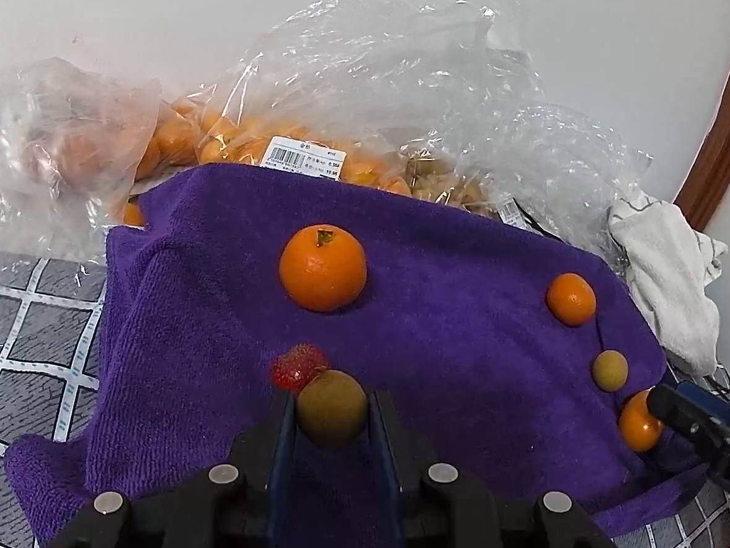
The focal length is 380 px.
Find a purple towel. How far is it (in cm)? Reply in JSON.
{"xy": [452, 325], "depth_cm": 20.9}
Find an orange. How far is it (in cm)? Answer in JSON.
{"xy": [321, 267], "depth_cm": 17.0}
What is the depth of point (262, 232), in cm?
20.1
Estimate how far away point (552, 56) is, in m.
0.296
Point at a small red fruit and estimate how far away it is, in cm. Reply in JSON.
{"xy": [304, 362], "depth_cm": 14.2}
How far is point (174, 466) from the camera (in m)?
0.095
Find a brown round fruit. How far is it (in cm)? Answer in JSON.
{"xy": [331, 406], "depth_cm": 11.3}
